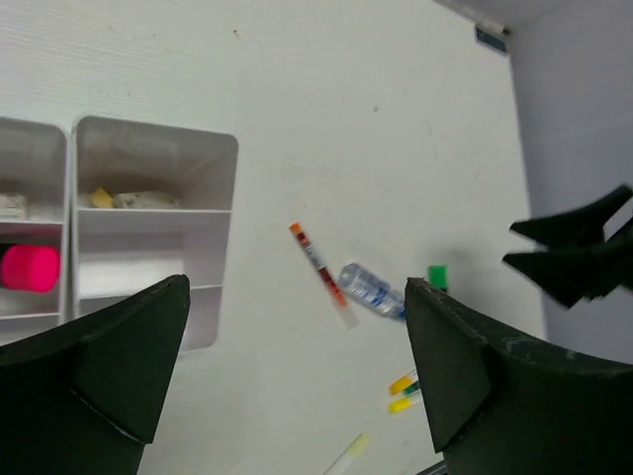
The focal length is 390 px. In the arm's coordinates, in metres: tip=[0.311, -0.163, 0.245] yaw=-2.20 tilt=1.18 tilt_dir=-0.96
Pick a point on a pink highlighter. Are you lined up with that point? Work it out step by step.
Pink highlighter: pixel (30, 266)
Going straight down, the gripper lands at: (137, 298)
Error right in the image ≈ -0.082 m
Error up in the image ≈ 0.014 m
Image right, in the arm's axes = (cos(yaw), sin(yaw)) = (cos(-2.20), sin(-2.20)) = (-0.589, -0.808)
Image up, in the arm's axes = (-sin(yaw), cos(yaw)) = (0.808, -0.589)
Move = error right × image right + error up × image up = -0.082 × (-0.589, -0.808) + 0.014 × (0.808, -0.589) = (0.060, 0.058) m
Target = tip + move = (0.311, -0.163) + (0.060, 0.058) = (0.371, -0.105) m
Length of the move = √(0.060² + 0.058²) = 0.083 m
Lined up (within 0.02 m)? 0.083 ≥ 0.02, so no
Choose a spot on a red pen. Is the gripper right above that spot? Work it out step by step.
Red pen: pixel (313, 256)
Going straight down, the gripper lands at: (137, 298)
Error right in the image ≈ 0.178 m
Error up in the image ≈ 0.051 m
Image right, in the arm's axes = (cos(yaw), sin(yaw)) = (cos(-2.20), sin(-2.20)) = (-0.589, -0.808)
Image up, in the arm's axes = (-sin(yaw), cos(yaw)) = (0.808, -0.589)
Move = error right × image right + error up × image up = 0.178 × (-0.589, -0.808) + 0.051 × (0.808, -0.589) = (-0.064, -0.174) m
Target = tip + move = (0.311, -0.163) + (-0.064, -0.174) = (0.247, -0.337) m
Length of the move = √((-0.064)² + (-0.174)²) = 0.185 m
Lined up (within 0.02 m)? 0.185 ≥ 0.02, so no
